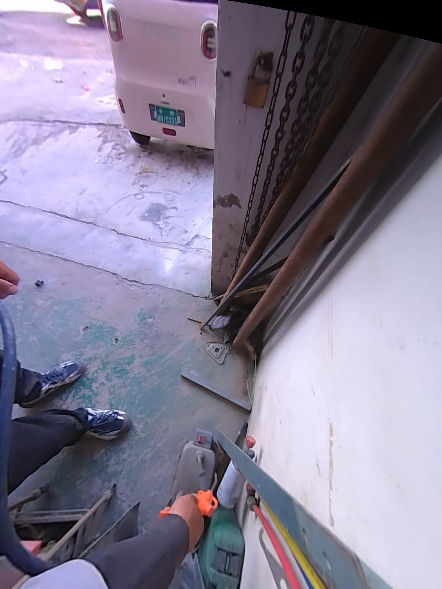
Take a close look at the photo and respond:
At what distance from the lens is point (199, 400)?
0.95 metres

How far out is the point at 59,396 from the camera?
95.2 cm

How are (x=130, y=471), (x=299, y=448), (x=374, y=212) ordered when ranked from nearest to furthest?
(x=374, y=212), (x=299, y=448), (x=130, y=471)

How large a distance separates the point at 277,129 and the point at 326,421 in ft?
1.95

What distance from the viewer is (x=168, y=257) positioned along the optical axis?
1422 mm

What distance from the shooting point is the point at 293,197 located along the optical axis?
0.53 meters

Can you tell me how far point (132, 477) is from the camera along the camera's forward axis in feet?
2.73

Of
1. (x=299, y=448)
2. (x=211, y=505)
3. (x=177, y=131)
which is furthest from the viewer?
(x=177, y=131)

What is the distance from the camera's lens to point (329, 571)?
198 millimetres

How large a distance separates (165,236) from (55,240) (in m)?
0.79

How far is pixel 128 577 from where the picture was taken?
248 mm

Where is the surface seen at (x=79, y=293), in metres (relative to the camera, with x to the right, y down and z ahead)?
(-0.867, -0.006, 1.222)

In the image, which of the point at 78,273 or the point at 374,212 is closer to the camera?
the point at 374,212

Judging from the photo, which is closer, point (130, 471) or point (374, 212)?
point (374, 212)

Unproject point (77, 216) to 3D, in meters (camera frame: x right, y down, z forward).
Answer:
(-1.120, -0.605, 1.549)

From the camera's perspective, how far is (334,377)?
374 mm

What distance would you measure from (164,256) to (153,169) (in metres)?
1.22

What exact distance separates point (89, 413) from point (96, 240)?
3.808 feet

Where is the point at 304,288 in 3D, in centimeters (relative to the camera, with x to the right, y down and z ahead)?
(28.2, -1.9, 66.9)

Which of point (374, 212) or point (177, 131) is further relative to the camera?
point (177, 131)

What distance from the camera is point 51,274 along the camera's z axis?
125.9 centimetres

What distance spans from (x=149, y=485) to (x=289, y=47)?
52.65 inches

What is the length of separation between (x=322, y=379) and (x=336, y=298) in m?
0.18
